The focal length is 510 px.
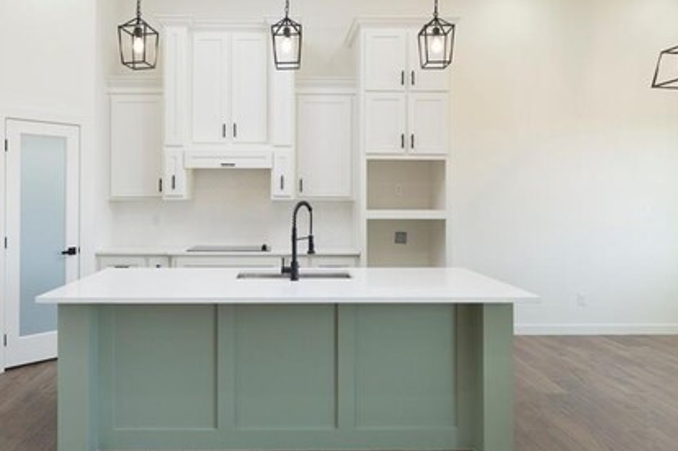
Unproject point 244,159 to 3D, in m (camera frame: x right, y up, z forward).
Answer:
(-0.91, 0.64, 4.81)

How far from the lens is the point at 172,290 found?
2627 mm

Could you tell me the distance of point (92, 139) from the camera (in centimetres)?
455

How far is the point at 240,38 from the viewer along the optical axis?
15.6 feet

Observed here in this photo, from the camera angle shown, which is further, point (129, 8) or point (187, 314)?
point (129, 8)

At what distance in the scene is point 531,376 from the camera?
4.32 metres

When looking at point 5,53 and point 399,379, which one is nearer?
point 399,379

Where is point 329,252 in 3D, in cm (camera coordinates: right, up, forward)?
(-11, -24, 480)

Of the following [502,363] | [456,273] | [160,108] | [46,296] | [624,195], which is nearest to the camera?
[46,296]

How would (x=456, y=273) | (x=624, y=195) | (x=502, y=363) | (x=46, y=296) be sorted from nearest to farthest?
(x=46, y=296)
(x=502, y=363)
(x=456, y=273)
(x=624, y=195)

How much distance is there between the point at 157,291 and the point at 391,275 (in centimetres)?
146

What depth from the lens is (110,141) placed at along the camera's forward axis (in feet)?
15.9

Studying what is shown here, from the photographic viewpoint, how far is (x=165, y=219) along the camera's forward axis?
5173mm

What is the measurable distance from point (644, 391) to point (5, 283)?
5001 mm

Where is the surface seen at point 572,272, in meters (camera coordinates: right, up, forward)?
(2.42, -0.47, 5.71)

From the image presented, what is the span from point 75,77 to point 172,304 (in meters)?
2.86

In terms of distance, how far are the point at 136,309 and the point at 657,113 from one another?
5.60m

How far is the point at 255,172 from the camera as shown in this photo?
17.1 ft

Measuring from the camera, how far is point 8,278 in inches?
158

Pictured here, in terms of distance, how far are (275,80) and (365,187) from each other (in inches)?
51.7

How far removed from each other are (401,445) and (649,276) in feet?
13.5

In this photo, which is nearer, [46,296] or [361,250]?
[46,296]

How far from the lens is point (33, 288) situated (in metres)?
4.17
